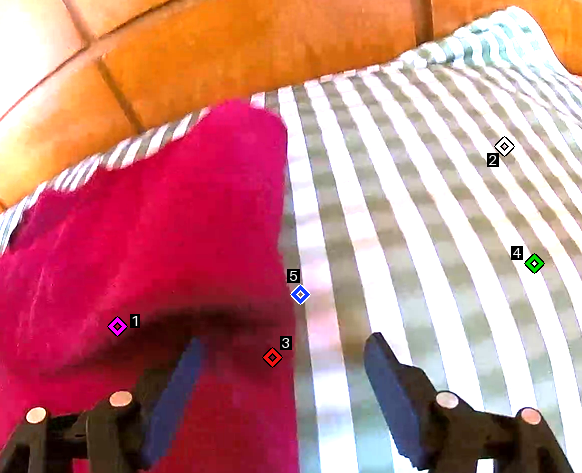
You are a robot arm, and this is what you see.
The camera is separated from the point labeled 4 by 5.0 inches.
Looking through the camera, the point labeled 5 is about 5.9 inches away.
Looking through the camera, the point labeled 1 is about 4.3 inches away.
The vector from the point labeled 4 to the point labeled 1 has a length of 7.9 inches.
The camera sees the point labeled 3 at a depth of 4.5 inches.
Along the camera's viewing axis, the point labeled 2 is 7.1 inches out.
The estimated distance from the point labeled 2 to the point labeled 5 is 7.1 inches.
